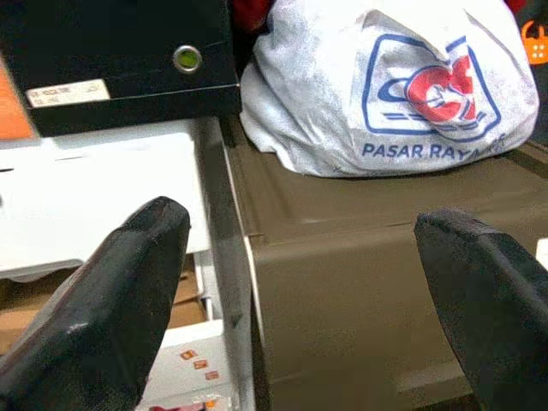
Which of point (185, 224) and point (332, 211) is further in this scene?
point (332, 211)

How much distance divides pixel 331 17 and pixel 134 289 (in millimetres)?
363

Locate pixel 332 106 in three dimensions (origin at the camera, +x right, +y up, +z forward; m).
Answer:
(0.058, 0.095, 0.344)

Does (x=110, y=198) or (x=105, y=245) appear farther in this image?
(x=110, y=198)

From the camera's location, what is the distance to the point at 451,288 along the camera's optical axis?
8.4 cm

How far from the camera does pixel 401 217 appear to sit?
30.9 cm

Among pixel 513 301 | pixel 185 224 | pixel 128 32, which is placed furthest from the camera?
pixel 128 32

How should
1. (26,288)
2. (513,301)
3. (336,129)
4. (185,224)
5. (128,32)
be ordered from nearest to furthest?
(513,301)
(185,224)
(128,32)
(336,129)
(26,288)

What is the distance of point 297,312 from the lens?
0.281 metres

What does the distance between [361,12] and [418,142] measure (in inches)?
5.62

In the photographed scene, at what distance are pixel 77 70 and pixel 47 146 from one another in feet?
0.313

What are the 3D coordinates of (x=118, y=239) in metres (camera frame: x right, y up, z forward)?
(-0.031, -0.008, 0.070)

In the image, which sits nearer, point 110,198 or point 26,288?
point 110,198

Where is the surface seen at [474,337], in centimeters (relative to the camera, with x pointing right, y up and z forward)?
(4.4, -3.0, 7.5)

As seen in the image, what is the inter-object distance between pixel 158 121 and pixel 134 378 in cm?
32.3

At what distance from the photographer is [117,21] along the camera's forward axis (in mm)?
294

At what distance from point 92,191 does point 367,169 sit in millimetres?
298

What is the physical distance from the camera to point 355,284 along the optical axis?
283 mm

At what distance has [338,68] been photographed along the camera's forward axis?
34.0cm

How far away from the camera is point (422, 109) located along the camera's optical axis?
343mm

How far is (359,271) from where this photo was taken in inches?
11.05

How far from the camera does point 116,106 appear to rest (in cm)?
33.6

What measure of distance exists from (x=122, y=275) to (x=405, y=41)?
34.7 centimetres
